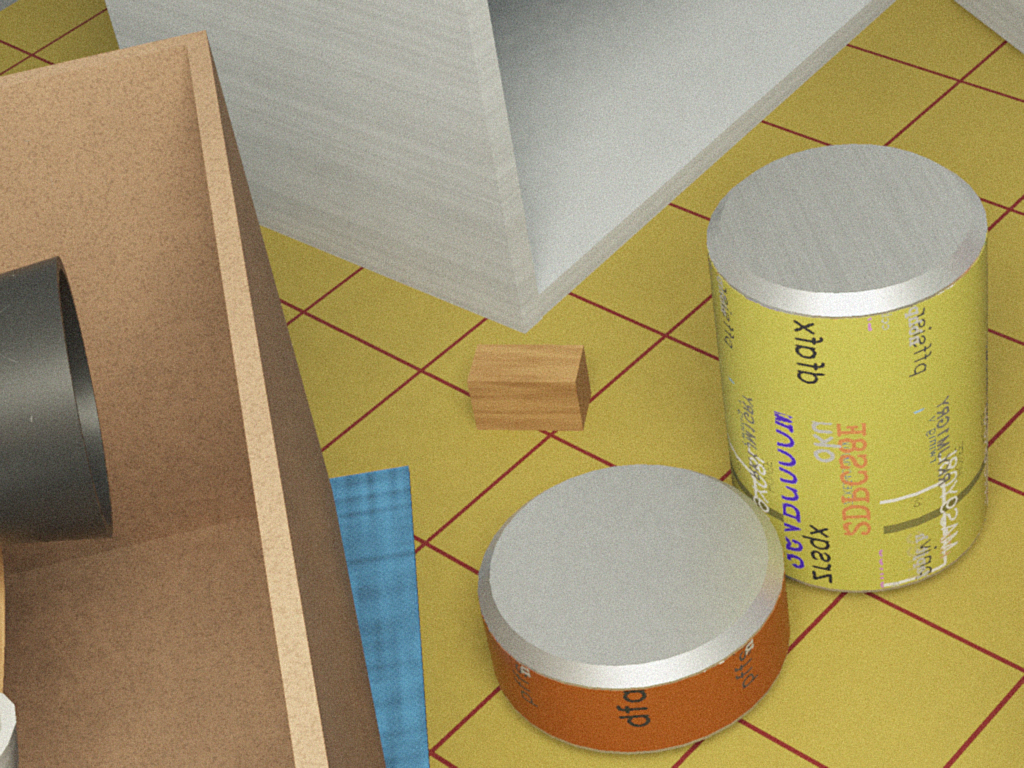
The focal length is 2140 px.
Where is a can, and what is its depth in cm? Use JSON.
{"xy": [635, 608], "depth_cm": 57.5}
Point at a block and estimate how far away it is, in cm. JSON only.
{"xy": [529, 387], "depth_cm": 67.6}
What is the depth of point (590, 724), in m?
0.572
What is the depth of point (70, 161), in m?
0.577
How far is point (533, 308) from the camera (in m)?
0.725
